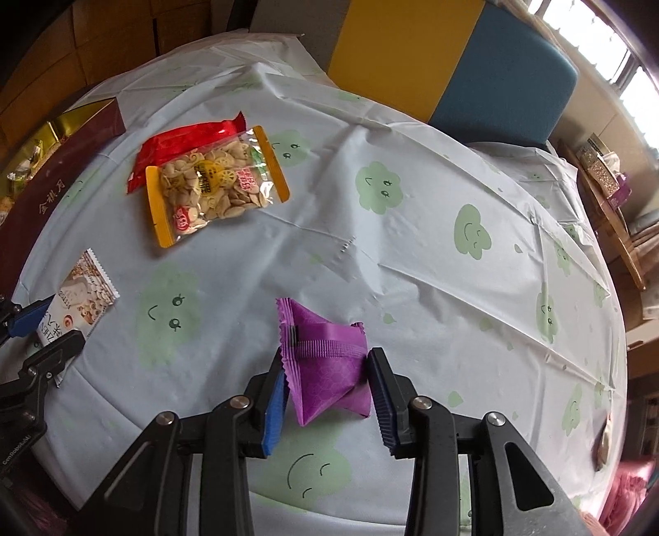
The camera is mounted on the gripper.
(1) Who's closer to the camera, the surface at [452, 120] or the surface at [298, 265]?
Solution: The surface at [298, 265]
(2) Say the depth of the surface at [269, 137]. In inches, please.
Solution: 8.0 in
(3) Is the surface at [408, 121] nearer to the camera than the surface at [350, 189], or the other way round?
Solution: The surface at [350, 189]
